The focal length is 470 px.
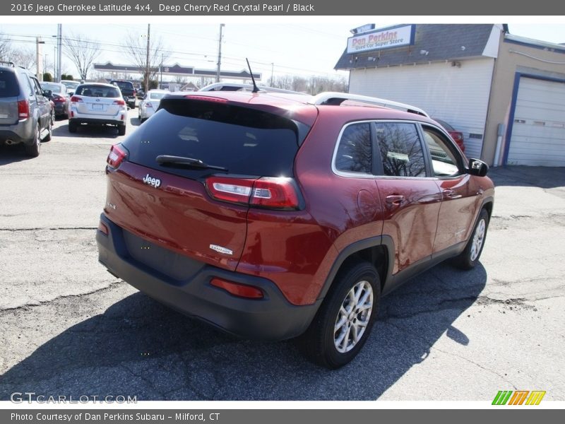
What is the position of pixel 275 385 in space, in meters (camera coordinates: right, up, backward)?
(-0.05, -1.13, -3.08)

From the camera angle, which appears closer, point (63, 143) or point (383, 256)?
point (383, 256)

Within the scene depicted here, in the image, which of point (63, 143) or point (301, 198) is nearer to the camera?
point (301, 198)

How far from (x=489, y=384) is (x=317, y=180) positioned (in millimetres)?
1955

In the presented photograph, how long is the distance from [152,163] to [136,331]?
1.32 m

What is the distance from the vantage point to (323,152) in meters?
3.01

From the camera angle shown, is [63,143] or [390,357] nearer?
[390,357]

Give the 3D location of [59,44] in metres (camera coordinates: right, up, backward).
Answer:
(-18.86, 14.14, -39.97)

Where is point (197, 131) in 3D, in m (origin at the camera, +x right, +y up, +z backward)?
(-0.56, 0.53, -3.10)

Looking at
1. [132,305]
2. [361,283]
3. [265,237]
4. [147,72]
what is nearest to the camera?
[265,237]

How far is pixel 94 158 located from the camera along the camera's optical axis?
1112cm

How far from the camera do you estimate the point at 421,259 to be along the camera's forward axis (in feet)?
13.8

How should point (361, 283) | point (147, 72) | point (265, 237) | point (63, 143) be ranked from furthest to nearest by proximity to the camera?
point (147, 72)
point (63, 143)
point (361, 283)
point (265, 237)

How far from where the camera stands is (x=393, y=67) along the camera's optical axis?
66.4 feet

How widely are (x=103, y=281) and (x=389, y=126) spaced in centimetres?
290

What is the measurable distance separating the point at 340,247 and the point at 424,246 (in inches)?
58.7

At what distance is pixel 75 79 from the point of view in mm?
71688

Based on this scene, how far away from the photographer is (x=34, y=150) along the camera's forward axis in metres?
10.4

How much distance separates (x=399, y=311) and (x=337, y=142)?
200 cm

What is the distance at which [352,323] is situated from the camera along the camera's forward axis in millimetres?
3354

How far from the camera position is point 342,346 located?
3314 mm

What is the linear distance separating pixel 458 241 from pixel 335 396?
2591 millimetres

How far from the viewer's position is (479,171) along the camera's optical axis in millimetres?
4992
